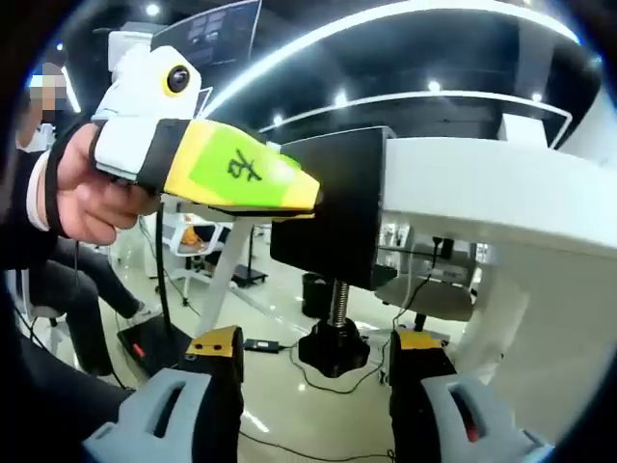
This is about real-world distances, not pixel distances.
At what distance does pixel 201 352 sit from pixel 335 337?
66mm

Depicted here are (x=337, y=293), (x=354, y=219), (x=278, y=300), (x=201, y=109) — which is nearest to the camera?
(x=354, y=219)

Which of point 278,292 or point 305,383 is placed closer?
point 305,383

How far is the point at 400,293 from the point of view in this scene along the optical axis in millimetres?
864

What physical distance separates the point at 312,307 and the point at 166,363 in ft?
3.378

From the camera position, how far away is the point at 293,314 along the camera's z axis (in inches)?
54.05

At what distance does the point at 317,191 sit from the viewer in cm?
6.2

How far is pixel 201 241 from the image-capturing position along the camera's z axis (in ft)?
4.245

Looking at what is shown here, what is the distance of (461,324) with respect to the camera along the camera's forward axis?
4.011ft

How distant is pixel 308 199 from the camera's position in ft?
0.202

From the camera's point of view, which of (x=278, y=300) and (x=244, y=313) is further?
(x=278, y=300)

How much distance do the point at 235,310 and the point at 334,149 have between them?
1477 millimetres

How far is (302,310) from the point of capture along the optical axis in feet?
4.686

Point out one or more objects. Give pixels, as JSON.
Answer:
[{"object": "desk", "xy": [501, 193]}]

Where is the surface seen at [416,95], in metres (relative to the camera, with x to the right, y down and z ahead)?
(1.488, -2.027, 2.263)

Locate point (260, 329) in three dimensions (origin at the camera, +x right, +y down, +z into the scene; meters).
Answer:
(-0.343, 0.594, 1.114)

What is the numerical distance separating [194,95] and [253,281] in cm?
182.6

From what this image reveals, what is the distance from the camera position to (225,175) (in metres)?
0.053
